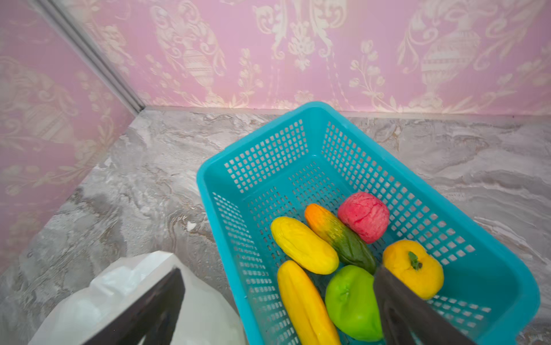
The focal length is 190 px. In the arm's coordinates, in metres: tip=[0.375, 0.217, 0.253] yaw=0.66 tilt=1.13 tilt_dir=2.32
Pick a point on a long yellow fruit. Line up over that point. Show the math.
Long yellow fruit: at (303, 302)
Spot straight below the gripper: (303, 307)
Error right in the picture: about 0.001 m
Error up in the picture: about 0.004 m
Picture right, in the arm's axes = (cos(yaw), sin(yaw)) = (cos(0.66), sin(0.66)) = (0.790, 0.613)
Picture up, in the arm's axes = (-sin(yaw), cos(yaw)) = (-0.613, 0.790)
Move = error right * picture right + error up * picture up = 0.001 * (0.790, 0.613) + 0.004 * (-0.613, 0.790) = (-0.002, 0.004) m
New position = tip + move = (0.375, 0.217) + (-0.002, 0.004) = (0.373, 0.221) m
Length of the move = sqrt((-0.002)^2 + 0.004^2) = 0.004 m
Lined up before the move (within 0.02 m)? 0.004 < 0.02, so yes
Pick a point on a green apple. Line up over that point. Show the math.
Green apple: at (351, 302)
Spot straight below the gripper: (303, 307)
Error right in the picture: about 0.057 m
Error up in the picture: about 0.001 m
Picture right, in the arm's axes = (cos(yaw), sin(yaw)) = (cos(0.66), sin(0.66)) = (0.790, 0.613)
Picture up, in the arm's axes = (-sin(yaw), cos(yaw)) = (-0.613, 0.790)
Move = error right * picture right + error up * picture up = 0.057 * (0.790, 0.613) + 0.001 * (-0.613, 0.790) = (0.044, 0.036) m
New position = tip + move = (0.375, 0.217) + (0.044, 0.036) = (0.419, 0.253) m
Length of the move = sqrt(0.044^2 + 0.036^2) = 0.057 m
Lined up before the move (within 0.02 m)? 0.057 >= 0.02, so no
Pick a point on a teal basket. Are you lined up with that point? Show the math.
Teal basket: at (308, 159)
Spot straight below the gripper: (303, 307)
Error right in the picture: about 0.034 m
Error up in the picture: about 0.251 m
Picture right, in the arm's axes = (cos(yaw), sin(yaw)) = (cos(0.66), sin(0.66)) = (0.790, 0.613)
Picture up, in the arm's axes = (-sin(yaw), cos(yaw)) = (-0.613, 0.790)
Move = error right * picture right + error up * picture up = 0.034 * (0.790, 0.613) + 0.251 * (-0.613, 0.790) = (-0.127, 0.219) m
New position = tip + move = (0.375, 0.217) + (-0.127, 0.219) = (0.248, 0.436) m
Length of the move = sqrt((-0.127)^2 + 0.219^2) = 0.253 m
Lined up (within 0.02 m)? 0.253 >= 0.02, so no
